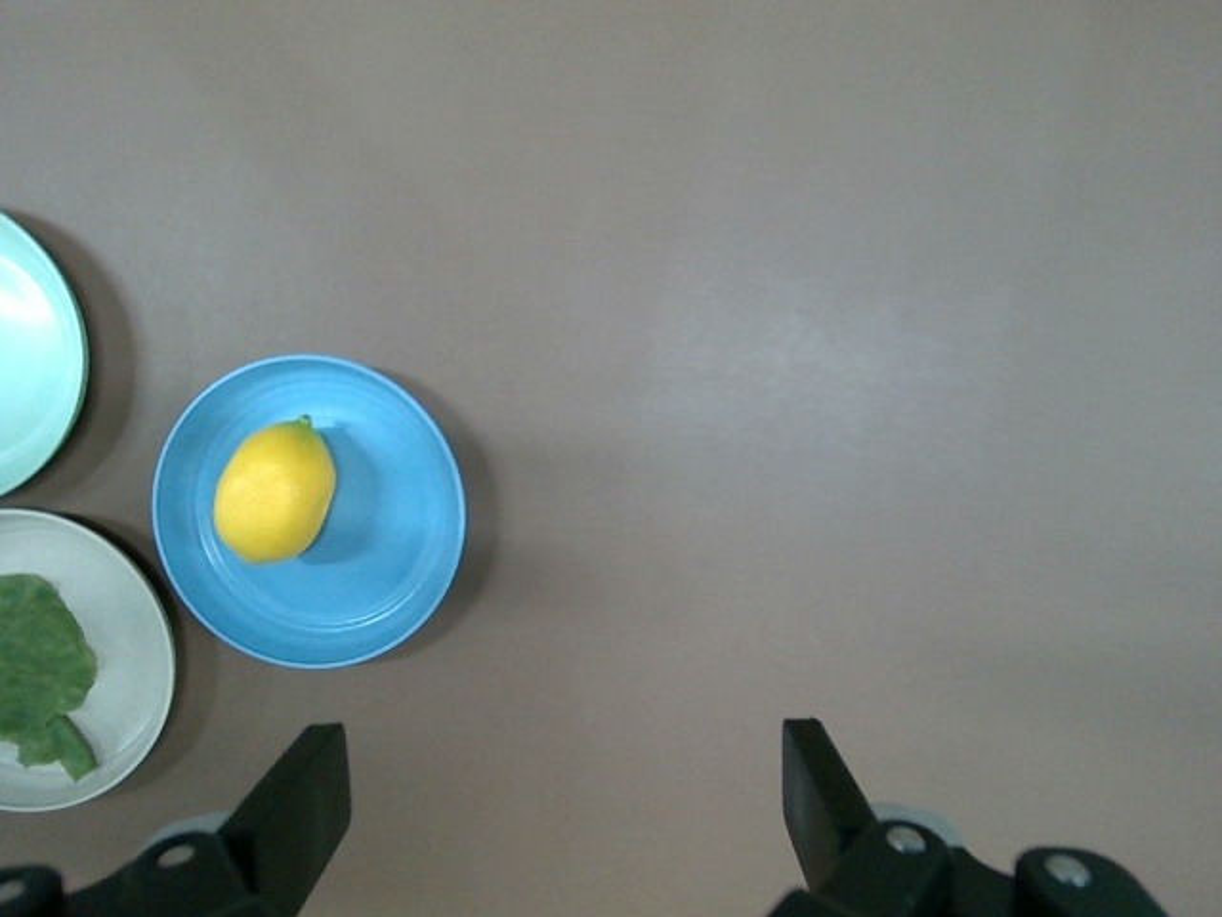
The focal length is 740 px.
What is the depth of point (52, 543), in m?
0.476
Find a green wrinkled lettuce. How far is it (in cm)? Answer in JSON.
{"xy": [48, 663], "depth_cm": 47.5}
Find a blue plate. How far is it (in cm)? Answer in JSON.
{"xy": [340, 602], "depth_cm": 47.6}
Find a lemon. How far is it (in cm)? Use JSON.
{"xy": [277, 482], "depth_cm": 42.2}
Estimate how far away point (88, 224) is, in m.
0.473
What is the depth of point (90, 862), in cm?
50.1
